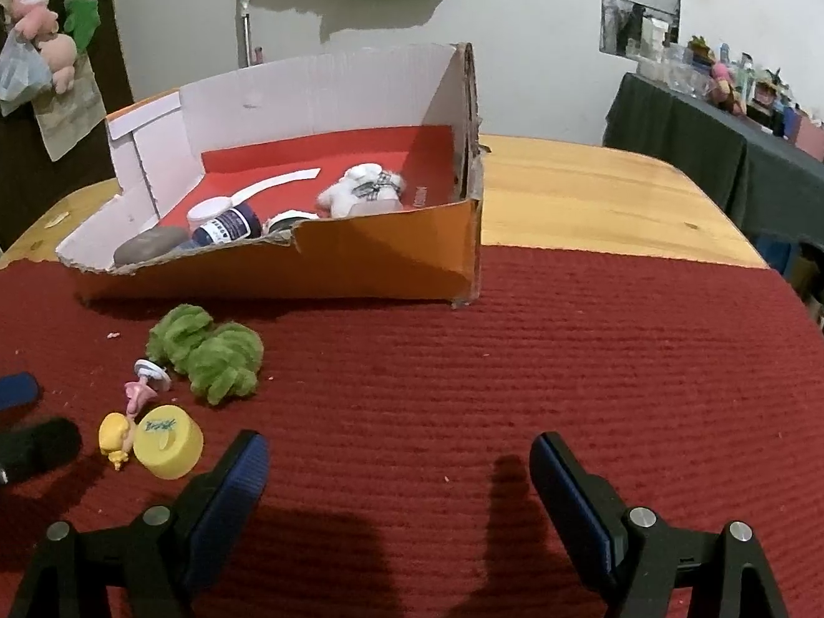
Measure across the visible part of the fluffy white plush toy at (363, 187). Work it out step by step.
Actual span ≈ 6.2 cm
Edge pixels: (317, 201), (400, 176)
Span in pixels = √((400 − 317)² + (201 − 176)²) = 87 px
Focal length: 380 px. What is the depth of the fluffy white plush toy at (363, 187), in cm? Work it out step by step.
Depth = focal length × actual span ÷ span in pixels = 380 × 6.2 ÷ 87 = 27.1 cm
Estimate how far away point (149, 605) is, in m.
0.042
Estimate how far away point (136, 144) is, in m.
0.243
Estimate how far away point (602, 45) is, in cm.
80.9
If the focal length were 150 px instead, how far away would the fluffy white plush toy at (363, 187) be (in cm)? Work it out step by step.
Depth = focal length × actual span ÷ span in pixels = 150 × 6.2 ÷ 87 = 10.7 cm
